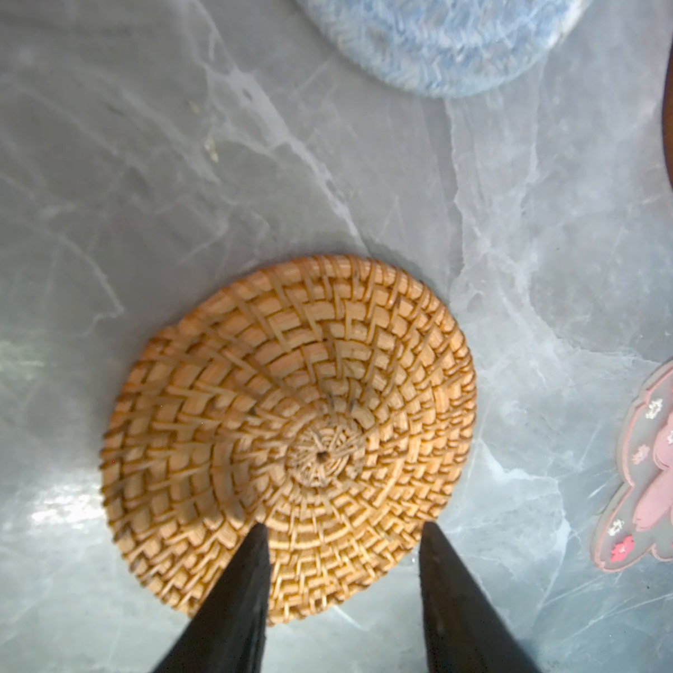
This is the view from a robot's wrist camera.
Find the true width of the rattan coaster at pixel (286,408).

About 10.6 cm, judging by the image.

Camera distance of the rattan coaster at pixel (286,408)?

It's 9.8 cm away.

